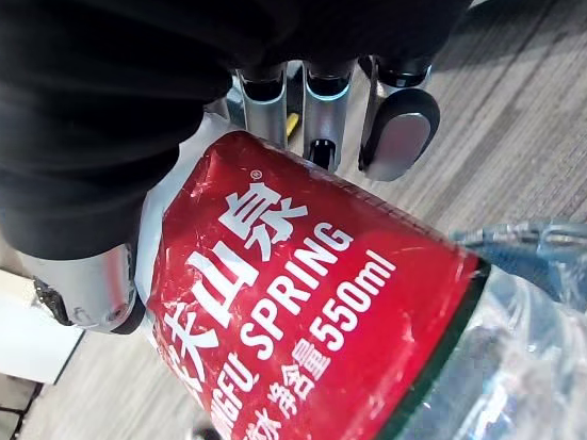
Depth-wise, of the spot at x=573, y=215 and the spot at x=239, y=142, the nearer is the spot at x=239, y=142.
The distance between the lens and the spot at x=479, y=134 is 51.6 centimeters.
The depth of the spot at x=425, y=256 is 7.8 centimeters.
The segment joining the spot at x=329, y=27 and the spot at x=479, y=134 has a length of 53.9 centimeters.
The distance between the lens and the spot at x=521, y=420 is 6.4 centimeters.
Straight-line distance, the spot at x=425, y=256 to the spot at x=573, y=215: 39.8 centimeters.
